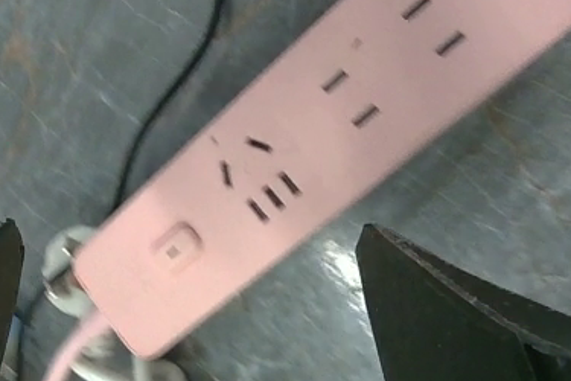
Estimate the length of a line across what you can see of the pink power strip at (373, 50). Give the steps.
Physical span ≈ 4.3 cm
Edge pixels: (335, 5), (442, 130)
Apparent span = √((442 - 335)² + (130 - 5)²) = 165 px
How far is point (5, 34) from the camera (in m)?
0.255
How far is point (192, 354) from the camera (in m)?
0.236
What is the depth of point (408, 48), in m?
0.154
